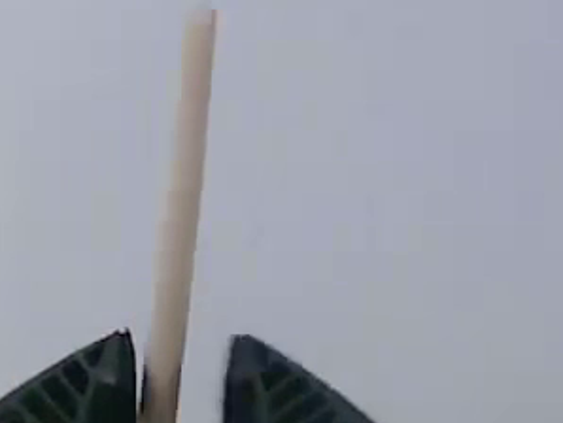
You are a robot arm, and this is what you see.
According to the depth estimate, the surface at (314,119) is 353 mm from the camera.
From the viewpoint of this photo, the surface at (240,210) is 373 mm away.
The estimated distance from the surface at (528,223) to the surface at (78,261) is 206 mm.
